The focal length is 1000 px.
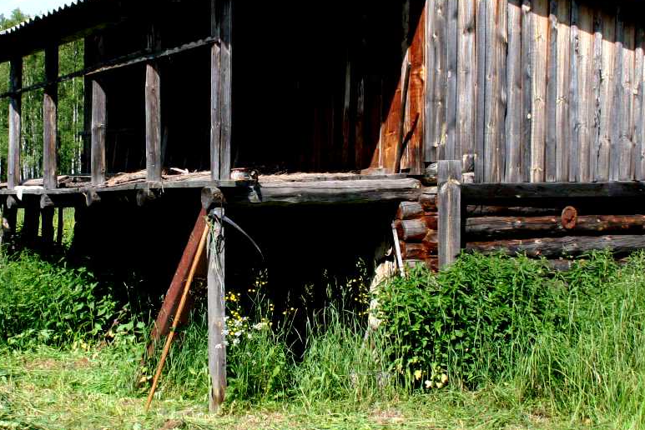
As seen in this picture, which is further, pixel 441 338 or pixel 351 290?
pixel 351 290

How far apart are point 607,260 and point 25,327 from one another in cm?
668

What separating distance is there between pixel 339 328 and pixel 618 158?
419cm

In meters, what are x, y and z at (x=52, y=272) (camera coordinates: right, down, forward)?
(-3.36, 0.71, 12.19)

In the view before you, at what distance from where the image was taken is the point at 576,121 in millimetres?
11369

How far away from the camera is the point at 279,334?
10125mm

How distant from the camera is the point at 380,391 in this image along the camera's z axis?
9.15 meters

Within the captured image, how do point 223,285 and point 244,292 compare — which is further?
point 244,292

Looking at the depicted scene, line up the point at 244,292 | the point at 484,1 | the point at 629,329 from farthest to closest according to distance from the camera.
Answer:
the point at 244,292 > the point at 484,1 > the point at 629,329

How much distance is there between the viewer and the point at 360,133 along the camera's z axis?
11.6 m

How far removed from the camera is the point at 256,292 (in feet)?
38.2

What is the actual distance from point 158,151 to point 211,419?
2.84 m

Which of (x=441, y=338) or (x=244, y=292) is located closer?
(x=441, y=338)

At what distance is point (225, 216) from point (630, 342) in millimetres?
3690

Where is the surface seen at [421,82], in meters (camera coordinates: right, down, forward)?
(1.03, -1.38, 10.47)

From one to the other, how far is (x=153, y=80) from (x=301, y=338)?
335 centimetres

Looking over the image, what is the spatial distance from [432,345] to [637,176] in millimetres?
4041

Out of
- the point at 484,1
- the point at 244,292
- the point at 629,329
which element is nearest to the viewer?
the point at 629,329

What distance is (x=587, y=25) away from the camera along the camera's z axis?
11.5 meters

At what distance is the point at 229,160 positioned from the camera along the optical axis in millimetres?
8967

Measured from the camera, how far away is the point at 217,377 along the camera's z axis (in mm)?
8778

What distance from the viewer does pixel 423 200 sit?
408 inches

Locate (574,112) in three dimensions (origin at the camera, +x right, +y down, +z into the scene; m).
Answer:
(2.80, -1.15, 11.36)
